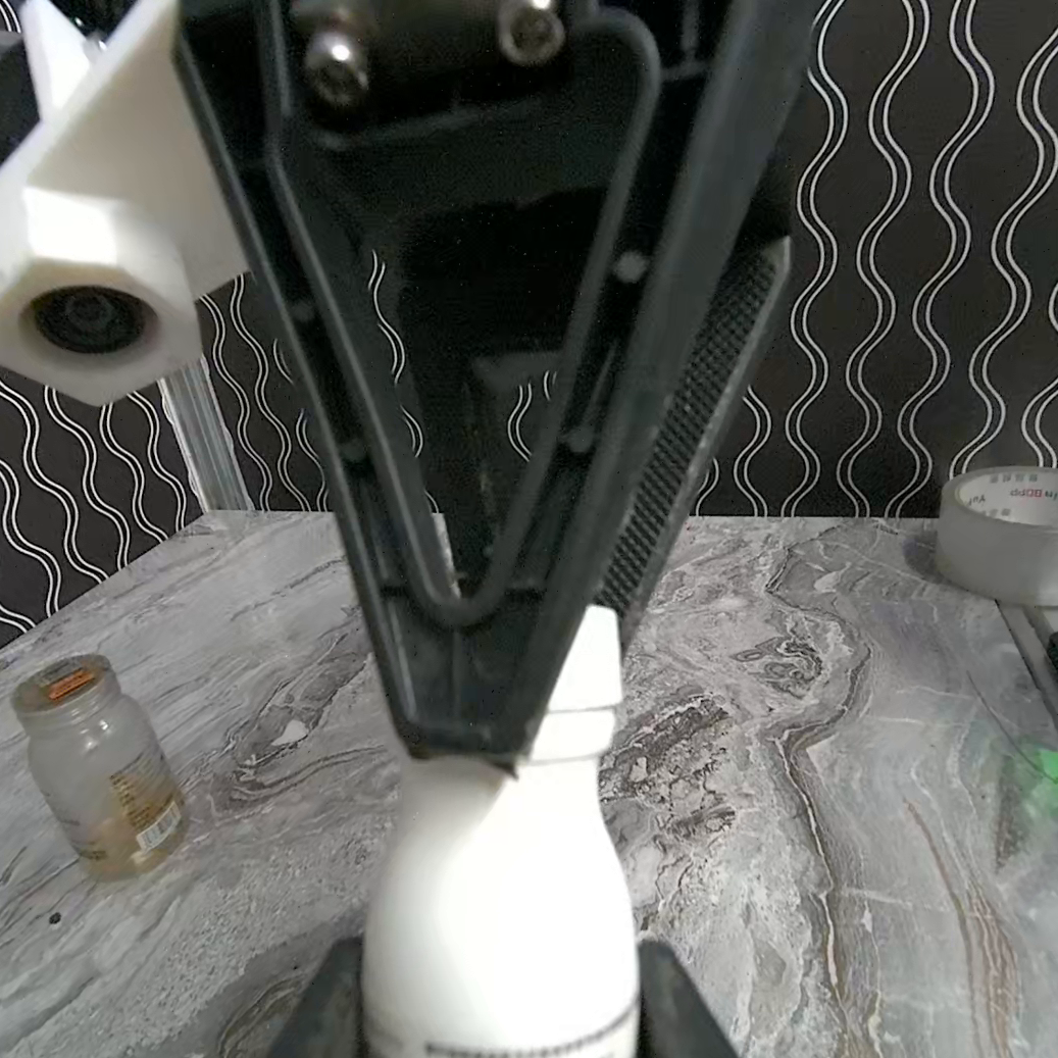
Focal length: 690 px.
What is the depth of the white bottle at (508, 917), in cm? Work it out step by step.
Actual size ≈ 3.1 cm
Endpoints: (367, 917), (633, 917)
Apparent size = 633 - 367 = 266 px
Depth = focal length * actual size / apparent size = 690 * 3.1 / 266 = 8.0 cm
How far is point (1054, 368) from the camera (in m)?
0.486
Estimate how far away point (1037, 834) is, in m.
0.285
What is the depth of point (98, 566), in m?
0.668
